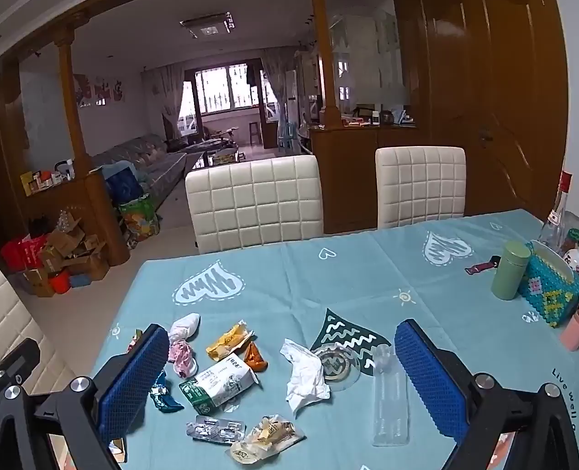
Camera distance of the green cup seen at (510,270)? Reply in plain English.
Looks like 44.7 centimetres.

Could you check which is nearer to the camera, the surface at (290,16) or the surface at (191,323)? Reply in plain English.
The nearer one is the surface at (191,323).

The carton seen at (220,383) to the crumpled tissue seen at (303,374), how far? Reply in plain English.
About 12.1 centimetres apart.

